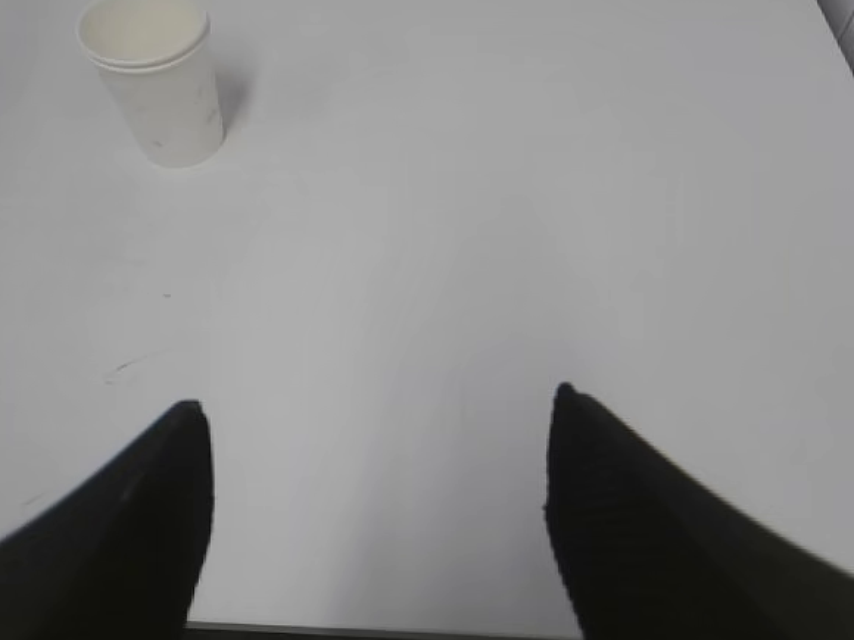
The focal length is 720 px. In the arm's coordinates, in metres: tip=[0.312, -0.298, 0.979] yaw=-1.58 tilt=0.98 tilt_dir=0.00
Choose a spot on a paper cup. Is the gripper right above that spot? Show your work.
Paper cup: at (158, 74)
Where the gripper would land: (380, 621)
Offset right in the picture: about -0.116 m
Offset up in the picture: about 0.266 m
Picture right, in the arm's axes = (cos(yaw), sin(yaw)) = (cos(-1.58), sin(-1.58)) = (-0.009, -1.000)
Picture up, in the arm's axes = (-sin(yaw), cos(yaw)) = (1.000, -0.009)
Move = offset right * picture right + offset up * picture up = -0.116 * (-0.009, -1.000) + 0.266 * (1.000, -0.009) = (0.267, 0.114) m
Goal = tip + move = (0.312, -0.298) + (0.267, 0.114) = (0.579, -0.184) m
Length of the move = sqrt(0.267^2 + 0.114^2) = 0.290 m
Lined up (within 0.02 m)? 0.290 >= 0.02, so no
